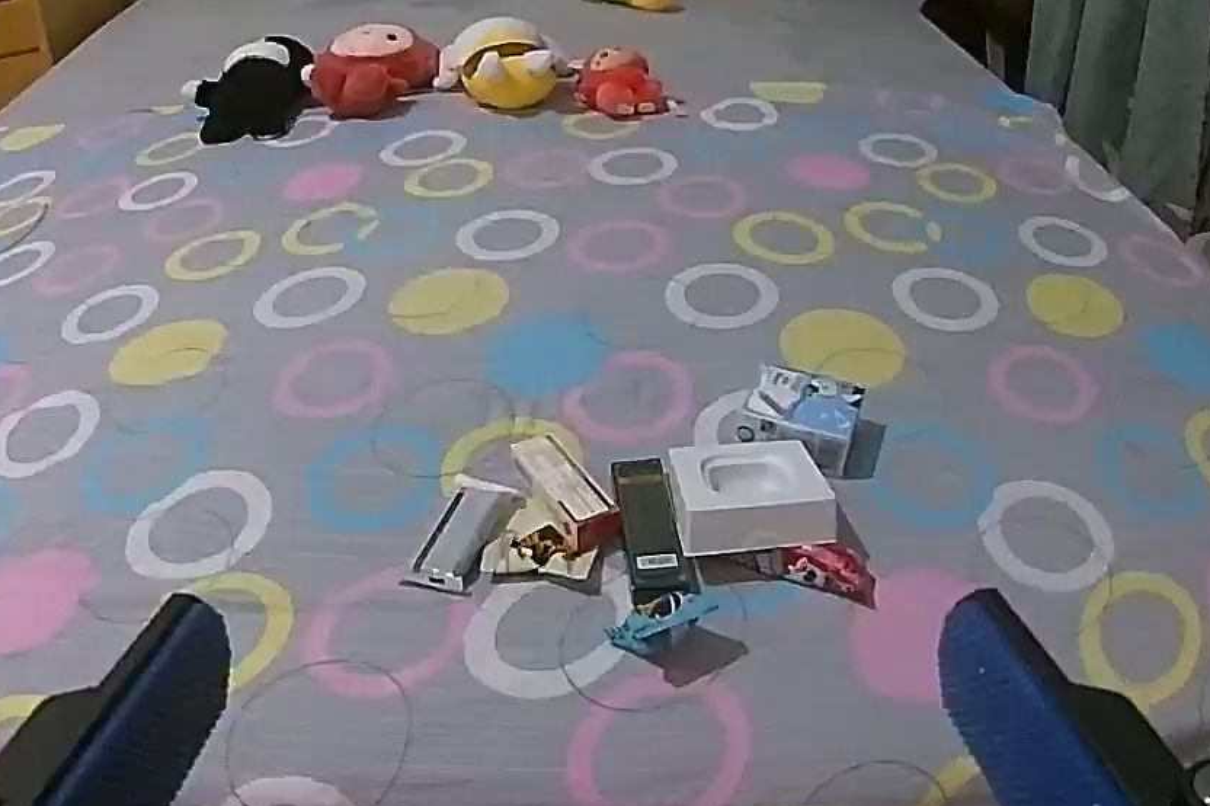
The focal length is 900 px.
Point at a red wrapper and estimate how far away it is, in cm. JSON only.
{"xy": [834, 571], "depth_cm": 52.4}
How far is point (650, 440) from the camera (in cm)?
65.9
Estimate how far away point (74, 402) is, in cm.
69.7
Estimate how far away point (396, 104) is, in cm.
123.7
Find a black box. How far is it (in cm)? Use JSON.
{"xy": [650, 527], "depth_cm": 56.7}
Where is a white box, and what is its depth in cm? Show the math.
Location: (758, 495)
Opposite edges: (672, 504), (831, 487)
Apparent size = √((831 − 672)² + (504 − 487)²) = 160 px
Real size ≈ 10.2 cm
Depth = focal length × real size ÷ apparent size = 900 × 10.2 ÷ 160 = 57.4 cm
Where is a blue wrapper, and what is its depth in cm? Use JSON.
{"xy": [663, 621], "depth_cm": 47.3}
